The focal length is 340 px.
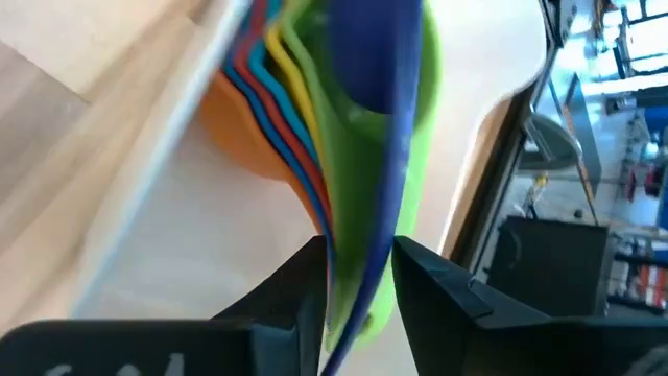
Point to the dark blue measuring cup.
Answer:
[365,63]

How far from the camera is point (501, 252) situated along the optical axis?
83.44 inches

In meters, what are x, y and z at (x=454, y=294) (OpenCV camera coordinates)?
(0.025, 0.021, 0.068)

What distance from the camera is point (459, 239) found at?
0.281 metres

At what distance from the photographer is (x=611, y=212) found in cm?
417.1

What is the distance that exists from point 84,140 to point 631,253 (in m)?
3.597

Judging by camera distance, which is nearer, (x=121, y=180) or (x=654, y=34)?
(x=121, y=180)

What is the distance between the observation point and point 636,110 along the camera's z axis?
12.793 ft

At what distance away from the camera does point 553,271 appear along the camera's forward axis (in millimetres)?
1876

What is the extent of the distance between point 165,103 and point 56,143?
3.8 centimetres

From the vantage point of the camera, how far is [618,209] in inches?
167.27

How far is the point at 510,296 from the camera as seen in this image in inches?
78.88

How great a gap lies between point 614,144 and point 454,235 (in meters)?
5.146

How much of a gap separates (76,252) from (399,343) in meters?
0.202

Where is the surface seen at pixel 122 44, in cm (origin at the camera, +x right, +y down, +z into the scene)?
(-7.6, -5.3, 12.2)

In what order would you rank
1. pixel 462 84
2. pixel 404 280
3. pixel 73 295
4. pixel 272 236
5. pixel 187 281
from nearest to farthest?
pixel 404 280, pixel 73 295, pixel 187 281, pixel 272 236, pixel 462 84

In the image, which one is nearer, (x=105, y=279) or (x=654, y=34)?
(x=105, y=279)

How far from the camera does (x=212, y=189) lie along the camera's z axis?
0.481 feet
